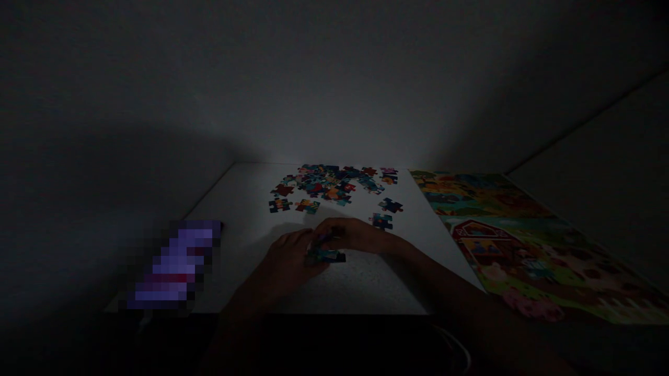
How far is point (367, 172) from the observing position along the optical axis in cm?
52.1

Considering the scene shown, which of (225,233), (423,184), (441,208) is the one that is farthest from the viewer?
(423,184)

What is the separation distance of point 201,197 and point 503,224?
0.733 metres

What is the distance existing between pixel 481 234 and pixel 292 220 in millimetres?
418

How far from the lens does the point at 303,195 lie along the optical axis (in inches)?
16.52

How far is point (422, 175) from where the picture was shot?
52.7 cm

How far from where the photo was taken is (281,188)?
44.0cm

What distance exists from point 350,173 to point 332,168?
0.204 feet

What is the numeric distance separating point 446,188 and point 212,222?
1.989ft

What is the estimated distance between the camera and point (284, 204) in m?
0.393

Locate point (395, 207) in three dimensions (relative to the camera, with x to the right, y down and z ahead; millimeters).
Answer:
(160, 62, 405)

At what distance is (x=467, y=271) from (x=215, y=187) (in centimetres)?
60.8

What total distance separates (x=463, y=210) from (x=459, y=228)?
80 millimetres

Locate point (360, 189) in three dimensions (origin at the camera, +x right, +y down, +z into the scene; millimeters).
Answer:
(80, 4, 448)

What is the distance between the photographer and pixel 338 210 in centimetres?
38.8

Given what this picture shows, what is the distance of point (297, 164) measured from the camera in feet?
1.756

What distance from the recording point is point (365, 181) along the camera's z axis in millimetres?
480

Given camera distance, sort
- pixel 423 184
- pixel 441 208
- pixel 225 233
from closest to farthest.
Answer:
pixel 225 233 < pixel 441 208 < pixel 423 184

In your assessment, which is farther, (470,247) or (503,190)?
(503,190)

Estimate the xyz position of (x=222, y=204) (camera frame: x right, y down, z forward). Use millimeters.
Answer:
(-262, 51, 390)

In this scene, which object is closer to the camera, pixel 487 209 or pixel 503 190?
pixel 487 209

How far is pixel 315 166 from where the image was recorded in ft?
1.704

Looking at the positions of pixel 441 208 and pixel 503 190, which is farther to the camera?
pixel 503 190
